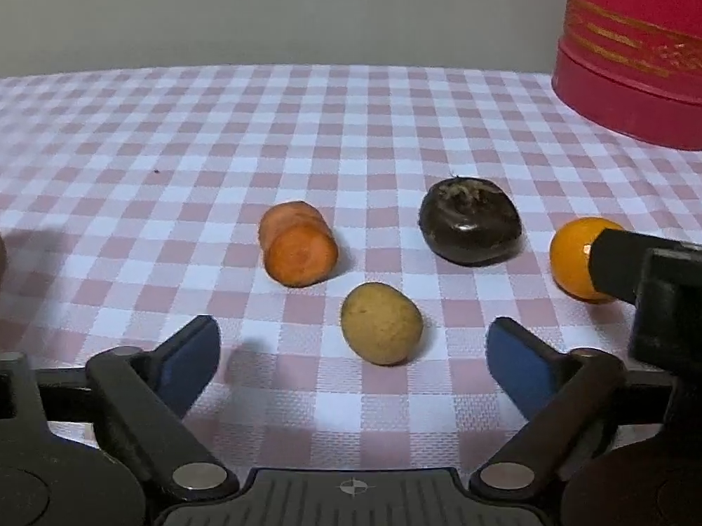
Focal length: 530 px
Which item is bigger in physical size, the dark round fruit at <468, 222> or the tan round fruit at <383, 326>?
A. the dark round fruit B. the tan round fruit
A.
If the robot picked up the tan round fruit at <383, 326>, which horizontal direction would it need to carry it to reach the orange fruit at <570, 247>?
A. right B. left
A.
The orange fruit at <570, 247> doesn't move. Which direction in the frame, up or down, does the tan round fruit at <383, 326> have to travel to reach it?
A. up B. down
A.
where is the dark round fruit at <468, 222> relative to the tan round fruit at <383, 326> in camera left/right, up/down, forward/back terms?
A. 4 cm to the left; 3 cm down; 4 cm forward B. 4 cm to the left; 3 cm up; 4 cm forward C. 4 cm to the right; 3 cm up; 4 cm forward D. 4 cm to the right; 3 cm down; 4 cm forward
C.
